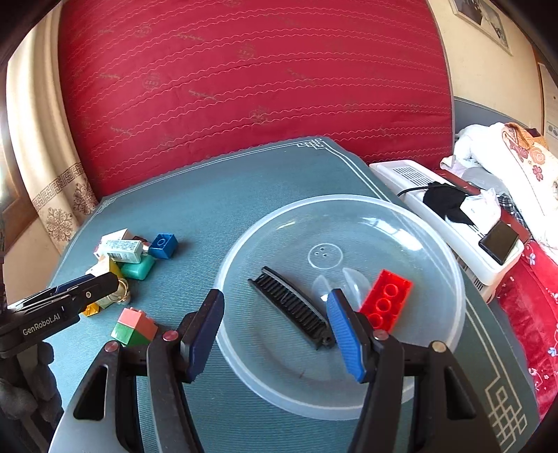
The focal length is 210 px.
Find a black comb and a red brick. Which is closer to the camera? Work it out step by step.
Black comb: at (291, 307), depth ≈ 17.3 cm
Red brick: at (385, 300), depth ≈ 15.1 cm
Depths: 15.1 < 17.3
Closer to the camera: red brick
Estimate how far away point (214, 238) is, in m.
0.290
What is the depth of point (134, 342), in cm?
15.8
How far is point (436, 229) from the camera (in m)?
0.390
